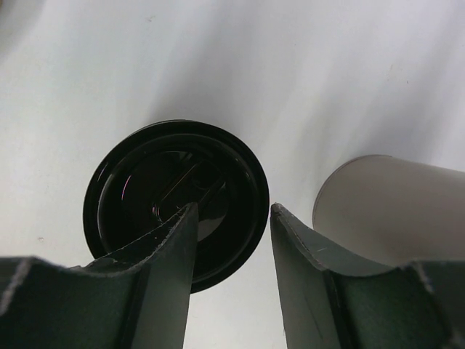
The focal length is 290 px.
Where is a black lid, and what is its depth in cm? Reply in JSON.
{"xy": [176, 163], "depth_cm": 15.0}
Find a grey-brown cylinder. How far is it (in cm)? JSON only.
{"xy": [393, 210], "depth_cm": 16.5}
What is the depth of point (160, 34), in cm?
19.8
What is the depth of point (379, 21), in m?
0.22
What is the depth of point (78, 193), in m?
0.21
